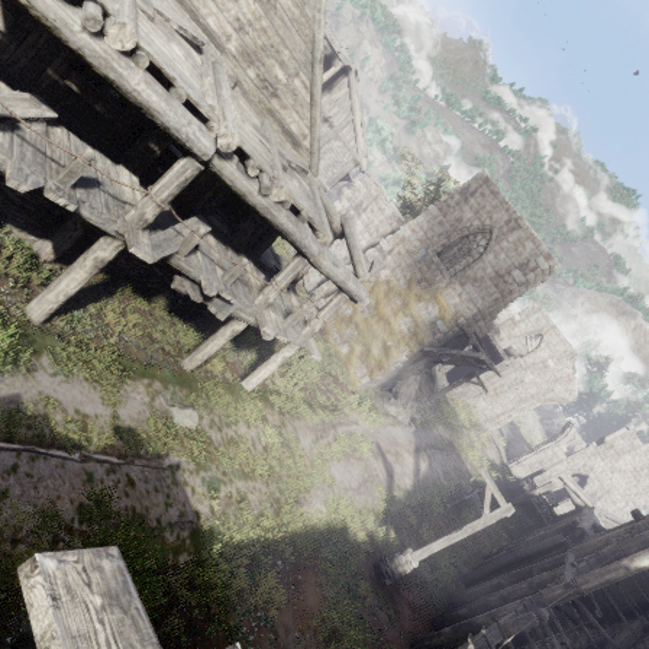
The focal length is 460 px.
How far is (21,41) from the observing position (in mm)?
8212

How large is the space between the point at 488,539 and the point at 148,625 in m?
28.3

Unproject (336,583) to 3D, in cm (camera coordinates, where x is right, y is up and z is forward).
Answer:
(37, -720, 1287)

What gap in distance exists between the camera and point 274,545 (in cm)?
1160

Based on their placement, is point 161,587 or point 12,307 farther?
point 12,307

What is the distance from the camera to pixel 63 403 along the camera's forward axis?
345 inches

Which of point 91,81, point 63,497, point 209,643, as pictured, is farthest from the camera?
point 91,81

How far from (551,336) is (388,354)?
2606 cm

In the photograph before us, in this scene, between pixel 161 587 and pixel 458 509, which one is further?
pixel 458 509

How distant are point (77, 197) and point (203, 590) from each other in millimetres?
7672

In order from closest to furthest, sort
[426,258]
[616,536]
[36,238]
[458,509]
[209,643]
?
[209,643]
[36,238]
[616,536]
[426,258]
[458,509]

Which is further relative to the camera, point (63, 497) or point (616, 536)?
point (616, 536)

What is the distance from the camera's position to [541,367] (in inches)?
1654

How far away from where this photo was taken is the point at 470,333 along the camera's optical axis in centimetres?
2248

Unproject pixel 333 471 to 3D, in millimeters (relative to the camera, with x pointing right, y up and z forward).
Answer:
(371, -5222, 16415)

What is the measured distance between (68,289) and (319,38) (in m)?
7.61

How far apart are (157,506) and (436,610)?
12.5 metres

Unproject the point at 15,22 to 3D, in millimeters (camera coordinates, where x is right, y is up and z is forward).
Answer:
(-5213, 5106, 8024)

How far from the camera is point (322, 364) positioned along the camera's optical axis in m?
22.3

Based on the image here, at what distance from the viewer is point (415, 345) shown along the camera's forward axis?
74.8 feet

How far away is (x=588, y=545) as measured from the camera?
16238mm

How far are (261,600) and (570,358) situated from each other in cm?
3980

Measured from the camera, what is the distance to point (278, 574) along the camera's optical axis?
11.2 metres
